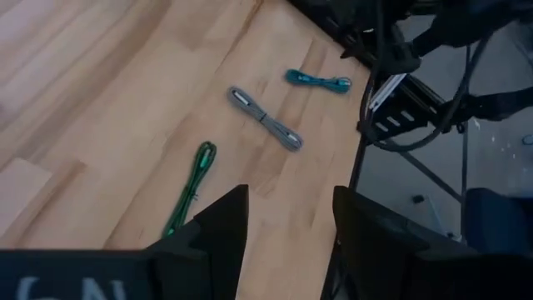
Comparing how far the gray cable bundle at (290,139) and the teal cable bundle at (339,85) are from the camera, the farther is the teal cable bundle.
